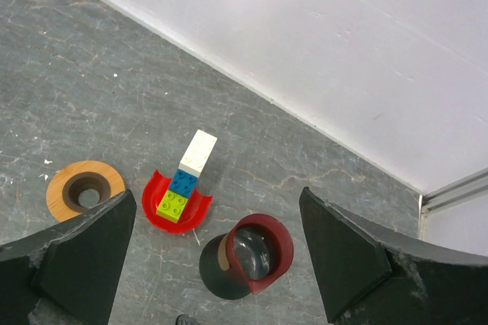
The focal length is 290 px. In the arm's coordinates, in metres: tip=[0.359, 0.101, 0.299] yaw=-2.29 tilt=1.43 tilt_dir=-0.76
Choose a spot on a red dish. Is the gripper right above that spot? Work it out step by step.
Red dish: pixel (194, 212)
Where the gripper would land: (162, 283)
Gap right in the image ≈ 0.035 m
Gap up in the image ≈ 0.095 m
Image right, in the arm's axes = (cos(yaw), sin(yaw)) = (cos(-2.29), sin(-2.29)) = (-0.659, -0.752)
Image up, in the arm's axes = (-sin(yaw), cos(yaw)) = (0.752, -0.659)
Move = gap right × image right + gap up × image up = 0.035 × (-0.659, -0.752) + 0.095 × (0.752, -0.659) = (0.048, -0.089) m
Goal = tip + move = (0.359, 0.101) + (0.048, -0.089) = (0.407, 0.012) m
Distance to move = √(0.048² + (-0.089)²) = 0.101 m
Lined up (within 0.02 m)? 0.101 ≥ 0.02, so no
